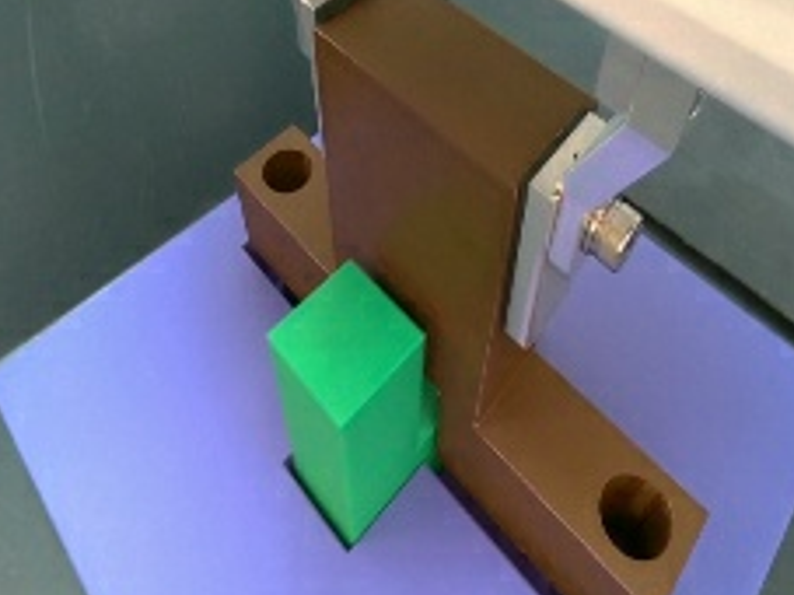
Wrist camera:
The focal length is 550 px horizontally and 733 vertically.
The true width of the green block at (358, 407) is 0.061 meters.
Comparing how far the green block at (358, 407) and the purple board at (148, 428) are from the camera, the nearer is the green block.
